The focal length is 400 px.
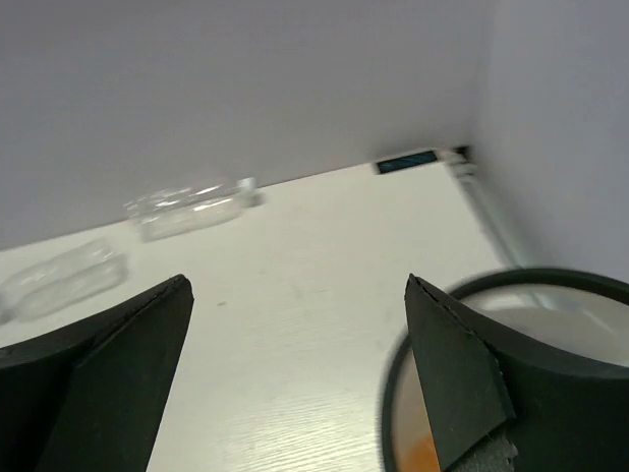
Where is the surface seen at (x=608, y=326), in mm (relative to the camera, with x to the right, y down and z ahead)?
(182, 56, 243)

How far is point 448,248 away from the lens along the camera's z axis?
0.560 metres

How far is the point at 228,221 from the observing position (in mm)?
666

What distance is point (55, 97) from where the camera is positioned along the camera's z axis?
1.722ft

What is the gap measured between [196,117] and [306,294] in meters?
0.300

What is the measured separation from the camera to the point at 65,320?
598 millimetres

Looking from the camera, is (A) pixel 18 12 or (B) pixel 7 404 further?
(A) pixel 18 12

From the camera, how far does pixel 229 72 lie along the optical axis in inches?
21.11

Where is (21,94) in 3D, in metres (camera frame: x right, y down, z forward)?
(-0.380, -0.184, 0.515)

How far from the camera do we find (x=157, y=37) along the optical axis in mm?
489

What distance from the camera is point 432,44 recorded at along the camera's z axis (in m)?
0.548

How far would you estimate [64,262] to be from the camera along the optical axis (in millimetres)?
674

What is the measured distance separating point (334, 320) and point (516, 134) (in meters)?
0.353

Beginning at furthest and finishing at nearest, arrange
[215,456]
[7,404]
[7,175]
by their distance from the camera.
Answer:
1. [7,175]
2. [215,456]
3. [7,404]

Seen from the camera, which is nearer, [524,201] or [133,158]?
[524,201]

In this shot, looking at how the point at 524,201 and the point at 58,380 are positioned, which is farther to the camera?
the point at 524,201

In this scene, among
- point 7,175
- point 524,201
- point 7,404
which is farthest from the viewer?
point 7,175

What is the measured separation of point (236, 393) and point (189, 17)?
1.501 ft

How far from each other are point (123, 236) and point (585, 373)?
73.0 cm

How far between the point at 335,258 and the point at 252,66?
11.32 inches

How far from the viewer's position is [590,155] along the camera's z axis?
1.329 feet

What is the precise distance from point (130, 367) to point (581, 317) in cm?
26.5

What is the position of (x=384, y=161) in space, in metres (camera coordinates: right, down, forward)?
(0.121, -0.129, 0.691)
